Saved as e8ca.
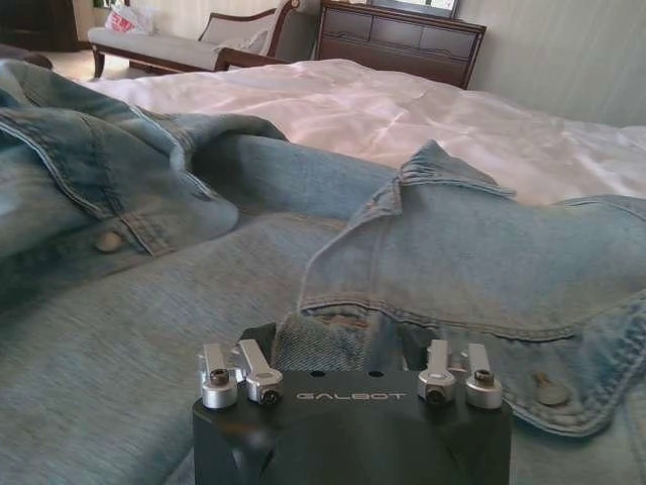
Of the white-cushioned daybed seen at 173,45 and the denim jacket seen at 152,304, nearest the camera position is the denim jacket.
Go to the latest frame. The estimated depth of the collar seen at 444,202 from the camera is 29cm.
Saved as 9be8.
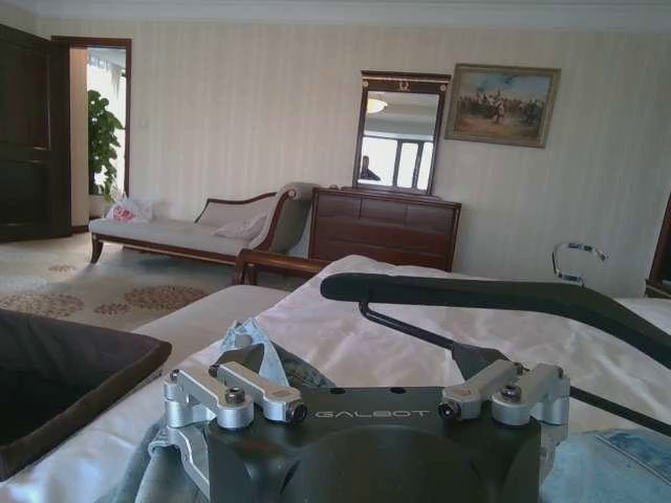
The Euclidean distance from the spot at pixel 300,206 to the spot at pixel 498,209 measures 163cm.
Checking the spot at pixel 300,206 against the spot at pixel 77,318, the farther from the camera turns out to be the spot at pixel 300,206.
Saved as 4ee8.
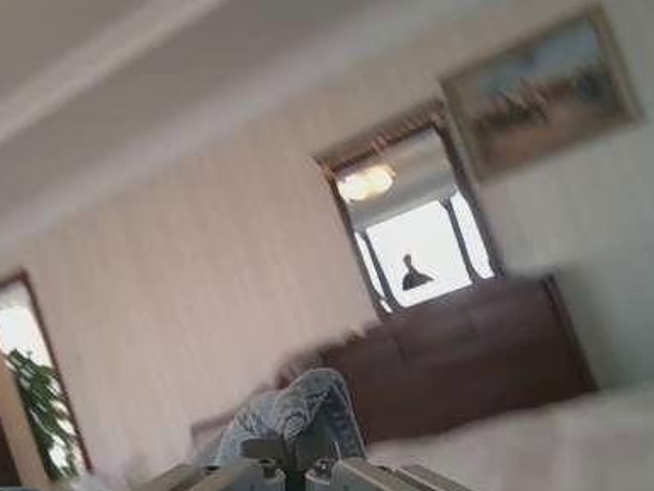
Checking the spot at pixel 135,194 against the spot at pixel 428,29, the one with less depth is the spot at pixel 428,29.
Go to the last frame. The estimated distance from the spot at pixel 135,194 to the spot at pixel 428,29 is 200cm.
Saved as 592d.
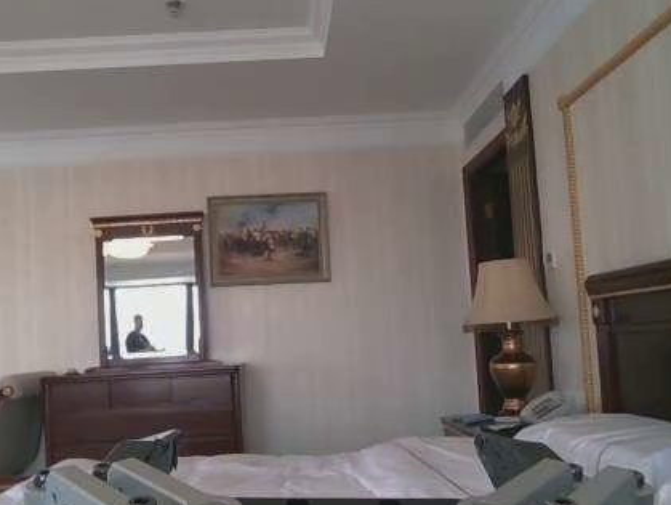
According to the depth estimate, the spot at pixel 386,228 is 421cm from the camera.
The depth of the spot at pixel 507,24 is 320cm.
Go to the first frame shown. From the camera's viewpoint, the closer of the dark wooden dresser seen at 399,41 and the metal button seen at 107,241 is the metal button.
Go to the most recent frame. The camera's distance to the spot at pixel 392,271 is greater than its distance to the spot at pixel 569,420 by 210cm.
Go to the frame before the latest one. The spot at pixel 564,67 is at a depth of 338cm.
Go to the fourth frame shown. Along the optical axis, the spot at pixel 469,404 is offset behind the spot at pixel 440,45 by 71cm.
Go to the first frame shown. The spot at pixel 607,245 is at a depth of 26cm.
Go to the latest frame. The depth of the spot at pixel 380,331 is 411cm.
